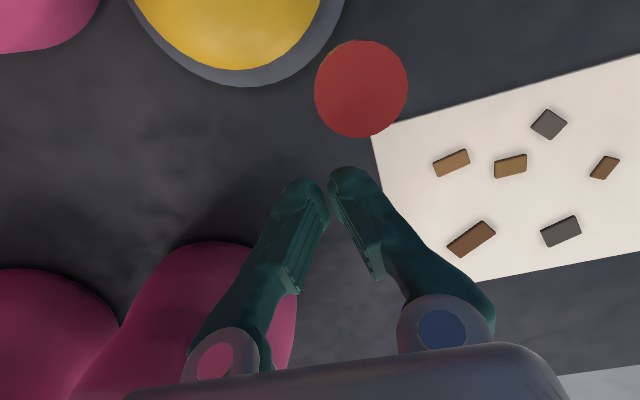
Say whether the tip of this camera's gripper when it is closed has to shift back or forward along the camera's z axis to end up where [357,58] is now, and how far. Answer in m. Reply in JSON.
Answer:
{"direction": "back", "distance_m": 0.049}

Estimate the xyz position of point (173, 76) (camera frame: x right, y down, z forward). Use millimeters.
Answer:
(-77, -65, 160)

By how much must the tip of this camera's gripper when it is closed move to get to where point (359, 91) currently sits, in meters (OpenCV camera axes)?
(0.007, -0.025, -0.045)

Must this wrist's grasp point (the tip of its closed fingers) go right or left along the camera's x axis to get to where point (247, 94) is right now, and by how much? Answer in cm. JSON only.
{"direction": "left", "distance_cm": 4.3}

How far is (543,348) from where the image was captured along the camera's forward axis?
0.275m

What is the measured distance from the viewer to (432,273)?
73 millimetres

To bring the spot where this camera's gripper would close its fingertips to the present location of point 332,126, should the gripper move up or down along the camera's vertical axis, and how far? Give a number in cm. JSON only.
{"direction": "up", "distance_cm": 1.7}

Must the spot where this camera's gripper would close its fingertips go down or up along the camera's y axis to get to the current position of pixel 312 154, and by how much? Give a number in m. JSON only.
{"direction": "up", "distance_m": 0.024}

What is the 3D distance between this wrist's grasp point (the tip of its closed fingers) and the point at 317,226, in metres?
0.016

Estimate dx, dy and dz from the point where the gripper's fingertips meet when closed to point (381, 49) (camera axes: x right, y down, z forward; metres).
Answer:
(0.011, -0.033, -0.050)

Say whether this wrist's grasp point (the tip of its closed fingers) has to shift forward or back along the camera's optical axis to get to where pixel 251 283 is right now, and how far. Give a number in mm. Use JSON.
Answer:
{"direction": "back", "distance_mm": 35}

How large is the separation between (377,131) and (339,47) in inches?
0.92

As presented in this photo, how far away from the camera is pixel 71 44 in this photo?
153mm

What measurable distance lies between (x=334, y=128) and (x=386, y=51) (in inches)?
0.88

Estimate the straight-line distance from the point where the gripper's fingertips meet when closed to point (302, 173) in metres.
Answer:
0.068

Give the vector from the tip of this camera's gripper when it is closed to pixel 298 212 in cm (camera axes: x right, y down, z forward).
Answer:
(-1.1, 0.7, -1.7)

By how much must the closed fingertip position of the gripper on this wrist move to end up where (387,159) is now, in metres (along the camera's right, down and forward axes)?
(0.036, -0.021, 0.057)

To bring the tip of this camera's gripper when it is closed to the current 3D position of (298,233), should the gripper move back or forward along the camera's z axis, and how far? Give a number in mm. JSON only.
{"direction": "back", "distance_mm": 23}

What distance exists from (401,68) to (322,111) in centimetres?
2.2

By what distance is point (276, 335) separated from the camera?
0.184 m
